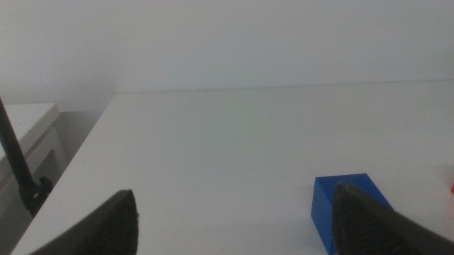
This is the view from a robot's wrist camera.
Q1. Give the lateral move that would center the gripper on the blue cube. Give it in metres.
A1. right 0.091 m

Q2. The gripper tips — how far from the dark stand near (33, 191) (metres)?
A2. 0.424 m

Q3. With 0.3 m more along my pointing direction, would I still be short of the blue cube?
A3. no

